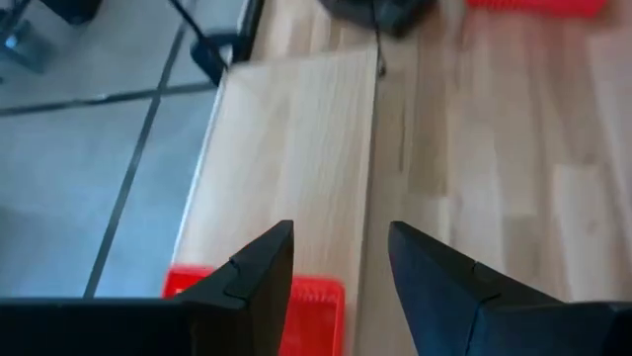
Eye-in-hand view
which nearer point (547, 230) or point (39, 255) ... Point (547, 230)
larger camera distance point (348, 16) or point (199, 140) ... Point (199, 140)
nearer item, point (82, 295) vs point (397, 276) ... Point (397, 276)
distance from camera to point (67, 281) ... 1.64 meters
